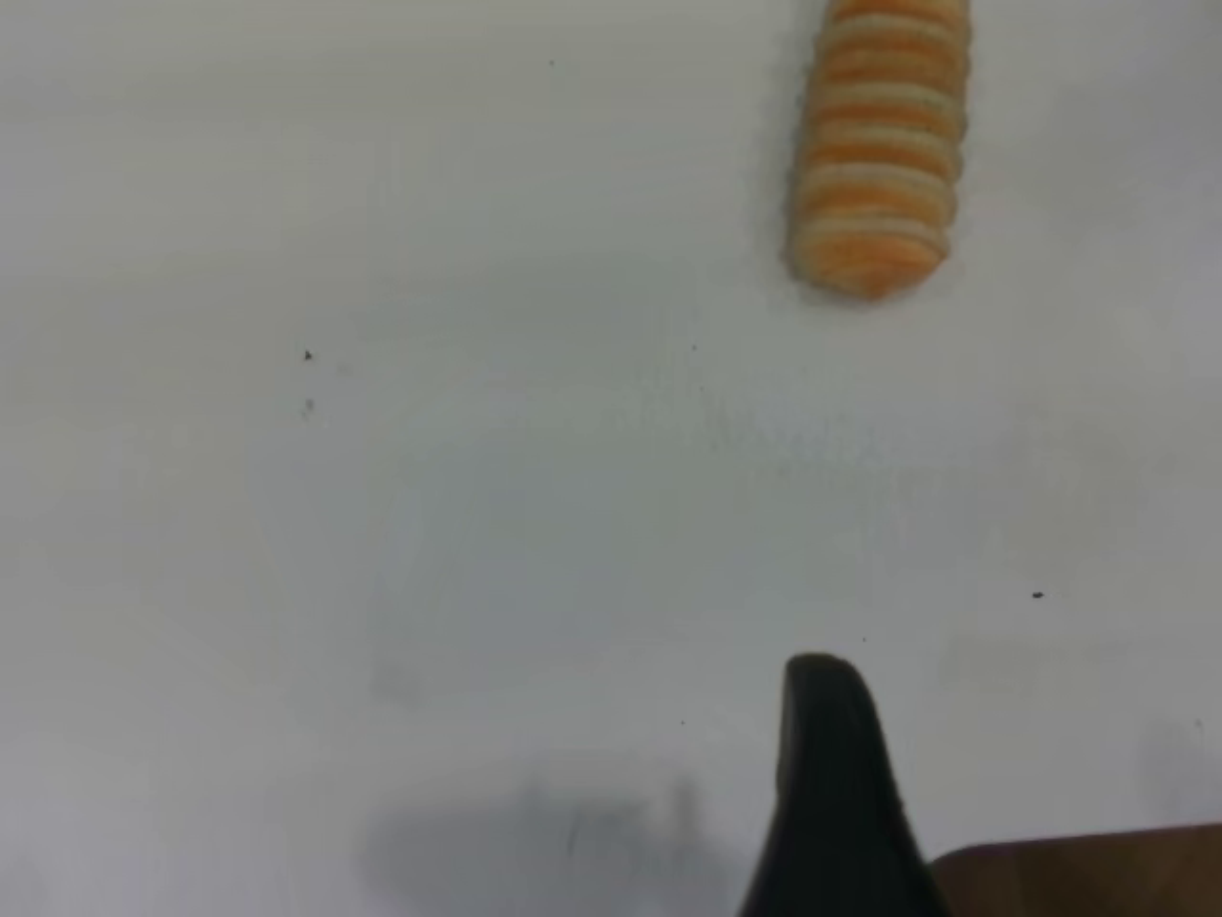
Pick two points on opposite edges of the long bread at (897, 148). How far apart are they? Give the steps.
Physical span ~ 6.3 cm
Edges: (799, 136), (960, 156)
Span in pixels = sqrt((960 - 799)**2 + (156 - 136)**2) = 162 px
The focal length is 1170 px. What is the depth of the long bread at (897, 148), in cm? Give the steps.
Depth = focal length * physical span / span in pixels = 1170 * 6.3 / 162 = 45.5 cm
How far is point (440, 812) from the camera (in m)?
0.423
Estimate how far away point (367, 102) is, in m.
0.496
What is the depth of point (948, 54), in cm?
46.5
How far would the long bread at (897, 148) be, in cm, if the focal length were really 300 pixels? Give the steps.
Depth = focal length * physical span / span in pixels = 300 * 6.3 / 162 = 11.7 cm
